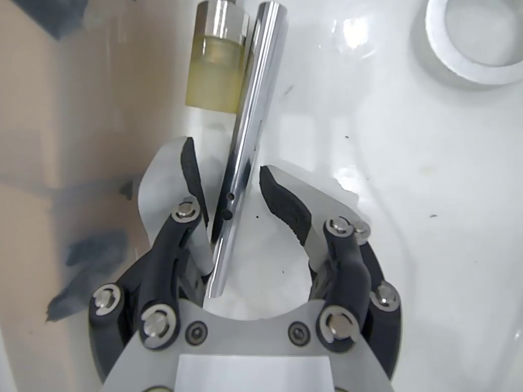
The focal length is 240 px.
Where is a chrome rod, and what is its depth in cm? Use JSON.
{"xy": [267, 45], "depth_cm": 10.7}
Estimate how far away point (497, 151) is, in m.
0.092
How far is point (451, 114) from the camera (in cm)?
9.6
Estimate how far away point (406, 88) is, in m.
0.099
